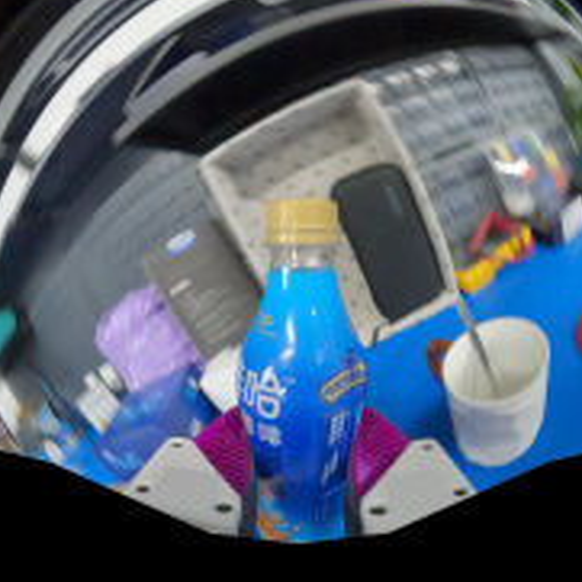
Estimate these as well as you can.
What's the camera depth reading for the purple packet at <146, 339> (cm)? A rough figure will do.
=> around 45 cm
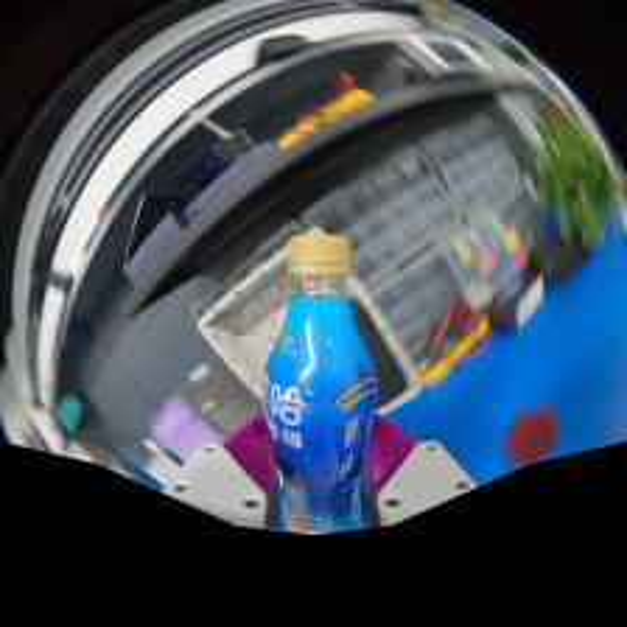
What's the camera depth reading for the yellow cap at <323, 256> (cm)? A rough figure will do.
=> around 9 cm
